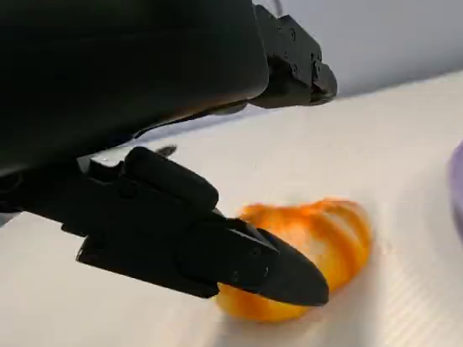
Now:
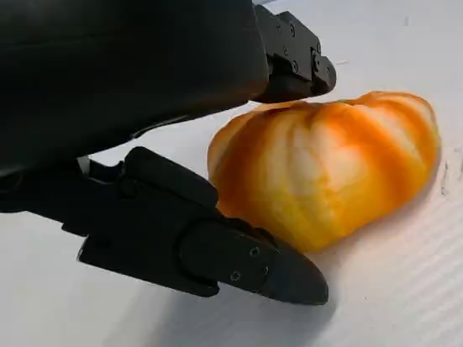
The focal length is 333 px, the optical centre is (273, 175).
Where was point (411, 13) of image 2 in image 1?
[333, 139]
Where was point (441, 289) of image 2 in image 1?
[385, 325]
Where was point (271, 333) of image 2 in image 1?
out of view
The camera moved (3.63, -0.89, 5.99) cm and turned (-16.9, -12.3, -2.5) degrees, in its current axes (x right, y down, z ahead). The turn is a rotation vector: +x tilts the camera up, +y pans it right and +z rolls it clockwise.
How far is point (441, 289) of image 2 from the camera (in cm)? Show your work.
Same point in image 1: (385, 325)
Lens distortion: small
With the camera's turn undone = (385, 325) rotated by (16.9, 12.3, 2.5) degrees = (453, 232)
Disparity in y = 232 - 289 = -57 px
Pixels from centre = 232 - 175 = 57 px
Depth = (focal length * move down - pixels from centre * move ahead) / disparity = (333 * (-0.89) - 57 * 5.99) / (-57) = (-296.37 - 341.43) / (-57) = -637.8 / (-57) = 11.2 cm
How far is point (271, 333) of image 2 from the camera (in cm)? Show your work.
Same point in image 1: out of view, so can't triangulate
Depth by eye: about 12.9 cm
